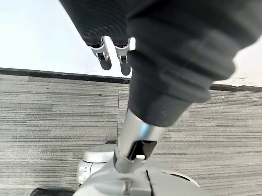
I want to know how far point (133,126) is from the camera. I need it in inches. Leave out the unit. 2.8
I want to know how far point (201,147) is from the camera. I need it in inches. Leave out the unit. 21.5
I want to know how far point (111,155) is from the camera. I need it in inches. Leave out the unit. 14.1
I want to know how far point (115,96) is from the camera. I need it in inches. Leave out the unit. 20.3
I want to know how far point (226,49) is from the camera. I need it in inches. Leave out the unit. 1.7
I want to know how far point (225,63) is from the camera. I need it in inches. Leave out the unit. 1.9
